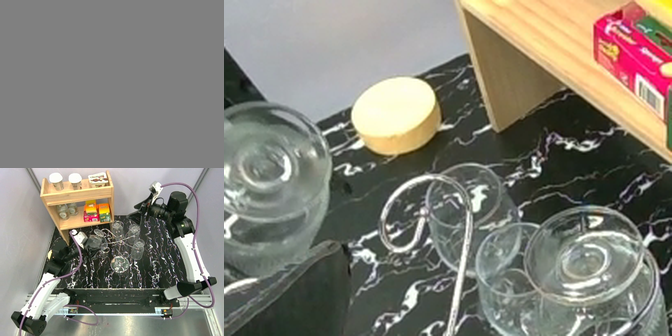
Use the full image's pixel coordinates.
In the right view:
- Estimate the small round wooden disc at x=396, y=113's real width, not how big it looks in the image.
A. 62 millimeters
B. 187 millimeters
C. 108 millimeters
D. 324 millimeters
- C
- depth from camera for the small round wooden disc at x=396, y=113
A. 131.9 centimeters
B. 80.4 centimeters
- B
